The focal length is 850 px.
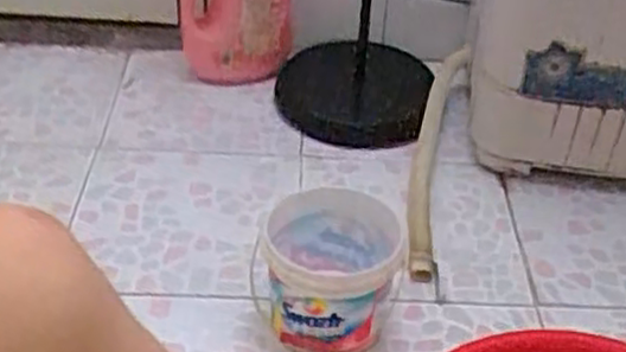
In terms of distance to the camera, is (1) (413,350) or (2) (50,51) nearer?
(1) (413,350)

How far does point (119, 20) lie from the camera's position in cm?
131.2

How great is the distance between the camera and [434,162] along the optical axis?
120.3cm

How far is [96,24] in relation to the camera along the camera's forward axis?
132.3 cm

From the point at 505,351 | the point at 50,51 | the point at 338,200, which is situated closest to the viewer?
the point at 505,351

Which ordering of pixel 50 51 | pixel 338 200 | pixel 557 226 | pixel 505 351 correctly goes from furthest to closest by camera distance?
1. pixel 50 51
2. pixel 557 226
3. pixel 338 200
4. pixel 505 351

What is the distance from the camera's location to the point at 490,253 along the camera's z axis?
107.6 centimetres

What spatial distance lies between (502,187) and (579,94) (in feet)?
0.578

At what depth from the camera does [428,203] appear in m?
1.123

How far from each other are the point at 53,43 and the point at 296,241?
559 mm

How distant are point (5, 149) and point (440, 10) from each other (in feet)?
2.155

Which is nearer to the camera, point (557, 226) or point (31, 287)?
point (31, 287)

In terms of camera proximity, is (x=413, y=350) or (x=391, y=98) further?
(x=391, y=98)

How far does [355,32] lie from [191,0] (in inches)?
9.74

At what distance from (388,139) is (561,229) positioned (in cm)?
33.3

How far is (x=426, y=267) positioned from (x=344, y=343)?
0.598 feet

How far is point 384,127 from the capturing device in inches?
53.10

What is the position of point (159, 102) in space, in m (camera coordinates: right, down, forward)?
(-0.216, -0.104, 1.245)

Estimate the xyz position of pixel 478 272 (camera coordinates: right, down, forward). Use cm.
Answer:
(20.9, 12.1, 105.4)

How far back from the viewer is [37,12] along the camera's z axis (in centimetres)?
131.7

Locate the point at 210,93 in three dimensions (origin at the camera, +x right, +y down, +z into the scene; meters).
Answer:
(-0.146, -0.119, 1.257)

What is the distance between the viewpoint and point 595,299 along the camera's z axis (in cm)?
101.9

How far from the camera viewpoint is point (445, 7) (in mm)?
1301
